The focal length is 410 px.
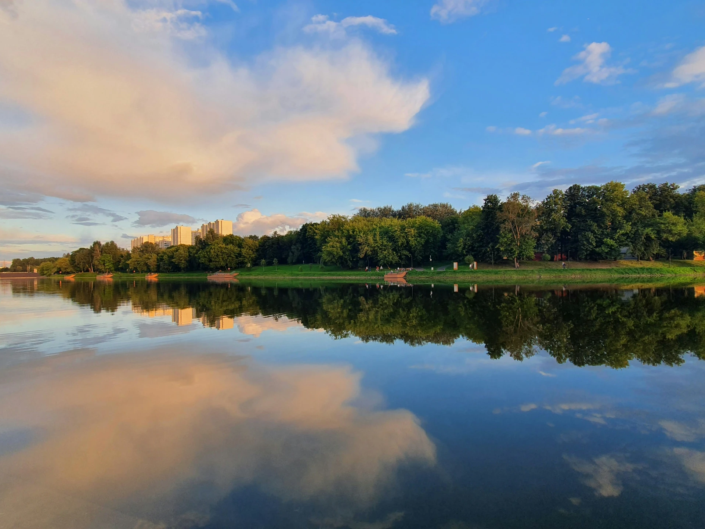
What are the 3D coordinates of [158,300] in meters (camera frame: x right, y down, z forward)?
(-16.24, 3.05, 34.42)

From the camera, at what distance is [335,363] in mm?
11503

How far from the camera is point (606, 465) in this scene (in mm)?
5559

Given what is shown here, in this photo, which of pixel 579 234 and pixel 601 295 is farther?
pixel 579 234

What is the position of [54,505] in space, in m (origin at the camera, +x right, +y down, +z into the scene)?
(-3.61, 2.92, 4.98)

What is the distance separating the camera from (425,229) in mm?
73332

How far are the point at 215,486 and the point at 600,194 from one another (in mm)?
73117

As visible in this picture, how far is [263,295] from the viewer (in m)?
40.3

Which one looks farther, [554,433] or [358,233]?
[358,233]

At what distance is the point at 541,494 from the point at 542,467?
71cm

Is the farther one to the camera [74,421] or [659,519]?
[74,421]

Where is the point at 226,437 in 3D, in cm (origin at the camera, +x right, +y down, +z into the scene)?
(-204, 282, 666)

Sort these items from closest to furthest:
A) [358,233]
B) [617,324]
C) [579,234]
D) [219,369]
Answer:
[219,369], [617,324], [579,234], [358,233]

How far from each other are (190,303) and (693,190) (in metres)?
87.7

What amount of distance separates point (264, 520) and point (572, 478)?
3850 mm

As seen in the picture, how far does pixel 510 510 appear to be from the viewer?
456 cm

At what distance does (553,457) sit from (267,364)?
7827 mm

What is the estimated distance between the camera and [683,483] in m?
5.10

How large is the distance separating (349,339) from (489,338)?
16.6 ft

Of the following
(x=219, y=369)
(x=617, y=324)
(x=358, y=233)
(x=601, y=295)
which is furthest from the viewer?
(x=358, y=233)

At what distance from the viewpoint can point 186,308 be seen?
27235 mm

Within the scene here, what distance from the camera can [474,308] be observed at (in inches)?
940

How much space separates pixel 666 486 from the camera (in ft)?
16.5
